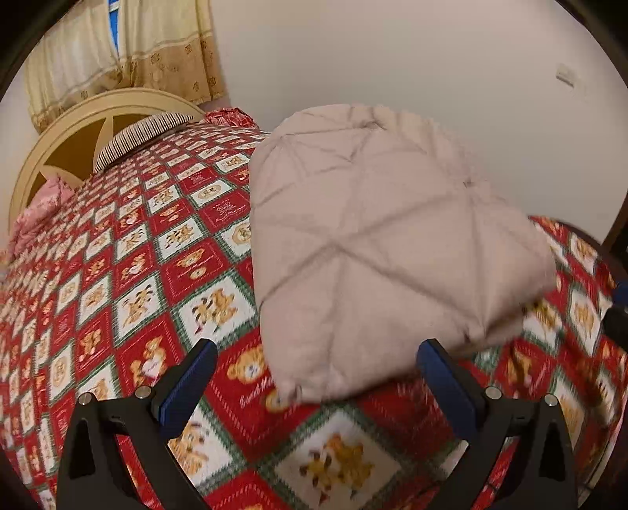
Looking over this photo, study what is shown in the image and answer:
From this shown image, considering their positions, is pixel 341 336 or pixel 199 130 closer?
pixel 341 336

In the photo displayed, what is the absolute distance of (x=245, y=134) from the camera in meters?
0.742

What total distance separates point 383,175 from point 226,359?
0.658 feet

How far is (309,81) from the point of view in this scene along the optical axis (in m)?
1.274

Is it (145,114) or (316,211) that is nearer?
(316,211)

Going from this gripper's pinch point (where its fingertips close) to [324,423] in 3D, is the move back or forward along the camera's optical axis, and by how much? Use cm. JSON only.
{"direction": "forward", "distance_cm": 2.4}

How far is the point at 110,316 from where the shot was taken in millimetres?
232

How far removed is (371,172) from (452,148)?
0.422ft

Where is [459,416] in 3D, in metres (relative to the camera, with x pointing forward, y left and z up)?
(0.062, -0.049, -0.050)

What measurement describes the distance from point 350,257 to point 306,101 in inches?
68.99

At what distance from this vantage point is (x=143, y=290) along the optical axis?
0.261 meters

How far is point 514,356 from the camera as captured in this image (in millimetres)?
164

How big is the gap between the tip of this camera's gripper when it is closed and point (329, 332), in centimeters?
0.8

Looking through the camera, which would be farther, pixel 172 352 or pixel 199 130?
pixel 199 130

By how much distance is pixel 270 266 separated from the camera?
16.9cm

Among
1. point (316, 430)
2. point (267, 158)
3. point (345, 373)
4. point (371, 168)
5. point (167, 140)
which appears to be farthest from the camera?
point (167, 140)

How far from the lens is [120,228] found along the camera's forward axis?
1.264 ft

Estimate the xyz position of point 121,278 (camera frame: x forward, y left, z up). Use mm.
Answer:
(281, 296, -12)

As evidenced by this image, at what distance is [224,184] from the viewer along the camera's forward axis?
0.439 m

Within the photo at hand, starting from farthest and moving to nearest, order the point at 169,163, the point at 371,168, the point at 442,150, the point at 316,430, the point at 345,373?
the point at 169,163 → the point at 442,150 → the point at 371,168 → the point at 316,430 → the point at 345,373

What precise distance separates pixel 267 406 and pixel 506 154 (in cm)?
116.2

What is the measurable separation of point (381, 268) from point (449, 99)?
1109 mm

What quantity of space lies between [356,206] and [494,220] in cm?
10.5

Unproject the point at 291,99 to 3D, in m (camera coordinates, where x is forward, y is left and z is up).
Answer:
(1.507, 0.187, 1.296)

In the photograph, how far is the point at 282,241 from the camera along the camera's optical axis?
169 mm

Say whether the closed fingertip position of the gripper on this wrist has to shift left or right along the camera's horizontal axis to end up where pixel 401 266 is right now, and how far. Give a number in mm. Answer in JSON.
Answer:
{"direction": "right", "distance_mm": 48}

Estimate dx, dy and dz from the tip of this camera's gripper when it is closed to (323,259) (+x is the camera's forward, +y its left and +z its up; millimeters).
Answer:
(17, -5, 41)
